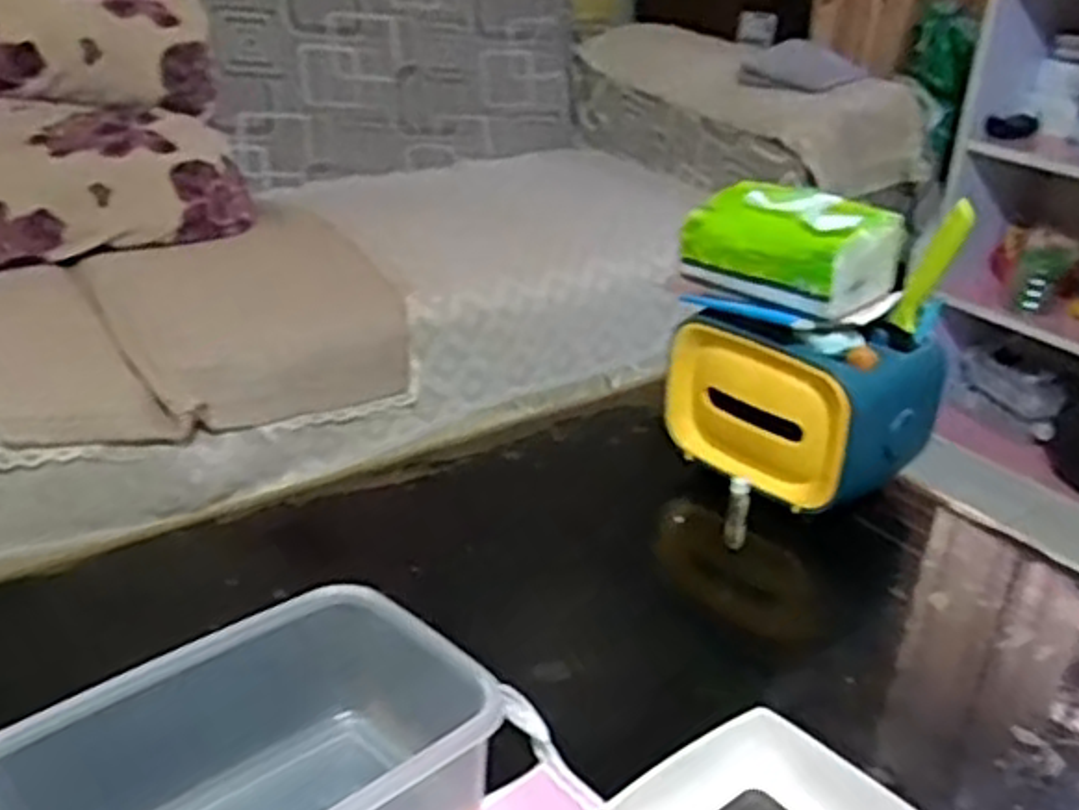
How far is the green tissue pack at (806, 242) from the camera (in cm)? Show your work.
Opposite edges: (684, 220), (898, 277)
Physical size ≈ 17.5 cm
Size in the image = √((898 − 684)² + (277 − 220)²) = 221 px
Focal length ≈ 1040 px
Depth = focal length × physical size ÷ size in the image = 1040 × 17.5 ÷ 221 = 82.4 cm
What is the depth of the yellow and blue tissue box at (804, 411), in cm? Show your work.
Opposite edges: (663, 407), (940, 407)
Physical size ≈ 23.4 cm
Size in the image = 940 − 663 = 277 px
Depth = focal length × physical size ÷ size in the image = 1040 × 23.4 ÷ 277 = 87.9 cm
